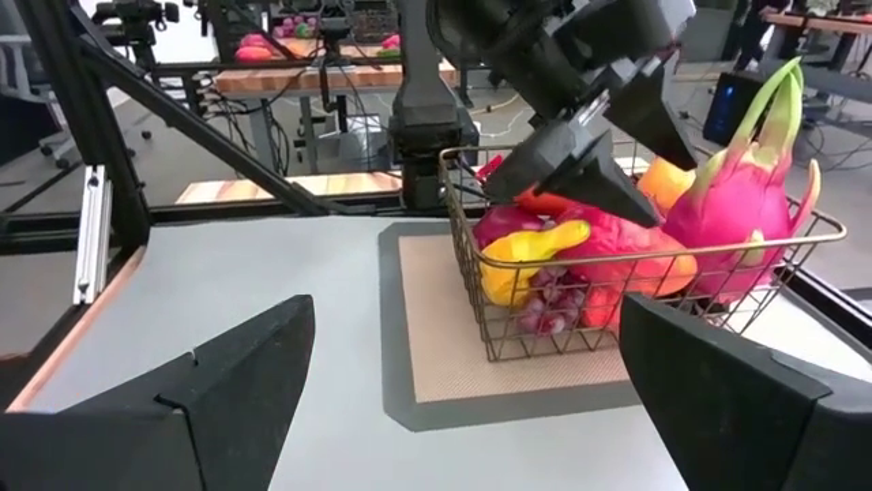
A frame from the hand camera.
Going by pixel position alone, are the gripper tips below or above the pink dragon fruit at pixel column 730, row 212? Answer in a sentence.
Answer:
In the image, the gripper tips are below the pink dragon fruit at pixel column 730, row 212.
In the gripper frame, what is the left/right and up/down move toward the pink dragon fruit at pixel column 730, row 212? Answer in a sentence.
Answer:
You'd move 20.8 cm right and 3.9 cm down.
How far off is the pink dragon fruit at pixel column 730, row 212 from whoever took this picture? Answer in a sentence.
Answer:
That's 32.4 cm.
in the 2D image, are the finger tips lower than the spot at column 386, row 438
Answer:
No.
